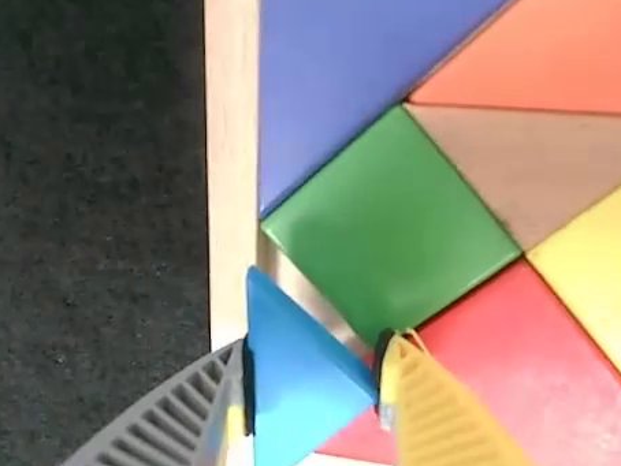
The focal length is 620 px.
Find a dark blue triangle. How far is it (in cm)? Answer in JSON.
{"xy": [372, 43], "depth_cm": 10.9}
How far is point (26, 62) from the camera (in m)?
0.13
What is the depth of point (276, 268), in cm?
12.8
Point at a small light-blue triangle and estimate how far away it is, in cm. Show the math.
Position in the image: (297, 383)
Edges: (250, 379), (374, 379)
Size in the image = 374 - 250 = 124 px
True size ≈ 2.3 cm
Depth = focal length * true size / size in the image = 620 * 2.3 / 124 = 11.5 cm
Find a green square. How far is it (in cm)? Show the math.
Position in the image: (394, 226)
Edges: (329, 163), (450, 304)
Size in the image = sqrt((450 - 329)^2 + (304 - 163)^2) = 186 px
True size ≈ 3.6 cm
Depth = focal length * true size / size in the image = 620 * 3.6 / 186 = 12.0 cm
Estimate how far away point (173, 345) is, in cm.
14.1
